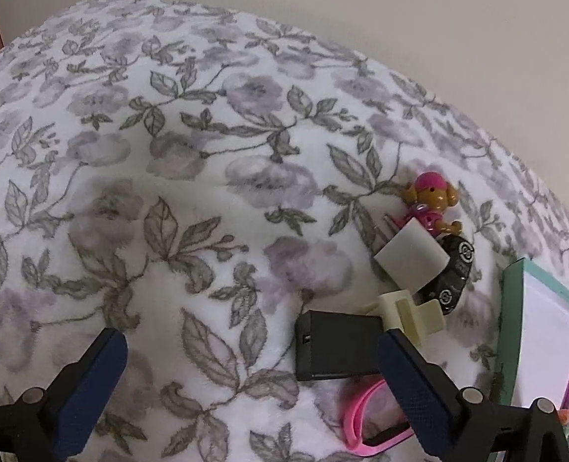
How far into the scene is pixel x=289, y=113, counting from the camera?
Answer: Roughly 11.4 inches from the viewpoint.
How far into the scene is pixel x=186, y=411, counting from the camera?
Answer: Roughly 6.1 inches from the viewpoint.
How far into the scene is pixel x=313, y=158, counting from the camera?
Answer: Roughly 10.5 inches from the viewpoint.
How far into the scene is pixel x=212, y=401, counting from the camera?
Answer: Roughly 6.4 inches from the viewpoint.
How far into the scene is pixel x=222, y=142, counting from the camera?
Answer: Roughly 10.0 inches from the viewpoint.
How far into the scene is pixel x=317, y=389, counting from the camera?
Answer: Roughly 7.0 inches from the viewpoint.
